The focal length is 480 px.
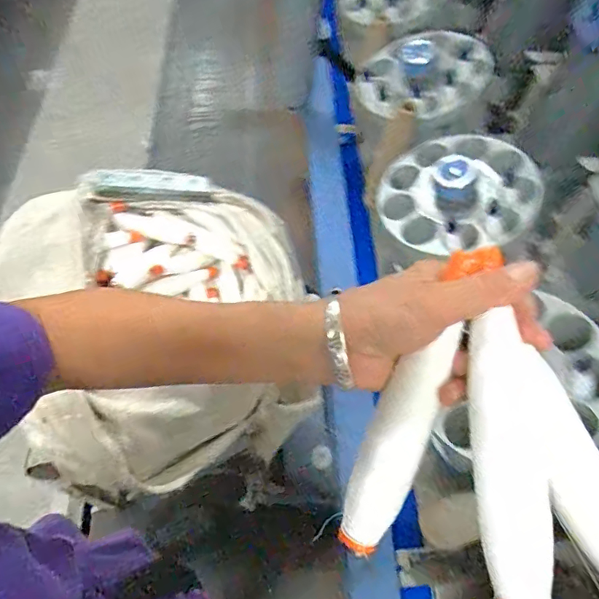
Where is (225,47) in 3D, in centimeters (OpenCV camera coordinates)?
(-31.7, -108.4, 205.4)

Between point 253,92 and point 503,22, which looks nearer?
point 503,22

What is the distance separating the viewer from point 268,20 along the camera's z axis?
1919mm

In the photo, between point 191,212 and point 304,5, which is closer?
point 191,212

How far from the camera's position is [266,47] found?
1.902 metres

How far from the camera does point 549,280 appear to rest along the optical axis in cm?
90.4

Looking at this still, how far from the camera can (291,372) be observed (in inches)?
12.17

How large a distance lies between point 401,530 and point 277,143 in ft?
5.231

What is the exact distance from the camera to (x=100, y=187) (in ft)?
2.737

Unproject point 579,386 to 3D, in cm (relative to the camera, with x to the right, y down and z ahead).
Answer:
(34.6, 10.7, 59.0)

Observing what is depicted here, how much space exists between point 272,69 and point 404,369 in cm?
187.1

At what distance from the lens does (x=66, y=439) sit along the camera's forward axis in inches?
28.15

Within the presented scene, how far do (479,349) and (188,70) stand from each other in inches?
84.21

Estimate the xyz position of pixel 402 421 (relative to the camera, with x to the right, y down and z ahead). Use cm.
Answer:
(6.3, 7.4, 29.1)

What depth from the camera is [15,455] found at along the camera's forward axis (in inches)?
30.53

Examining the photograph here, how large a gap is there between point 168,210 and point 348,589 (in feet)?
3.263

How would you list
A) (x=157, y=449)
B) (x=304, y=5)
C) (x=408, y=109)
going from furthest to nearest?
(x=304, y=5)
(x=408, y=109)
(x=157, y=449)

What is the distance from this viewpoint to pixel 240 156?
2.122 m

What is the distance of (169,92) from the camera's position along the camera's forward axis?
203.0cm

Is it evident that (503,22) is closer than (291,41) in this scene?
Yes

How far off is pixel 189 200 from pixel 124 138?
133.5cm

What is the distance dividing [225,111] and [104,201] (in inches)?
51.28

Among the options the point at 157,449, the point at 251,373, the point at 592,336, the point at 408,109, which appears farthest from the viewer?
the point at 408,109
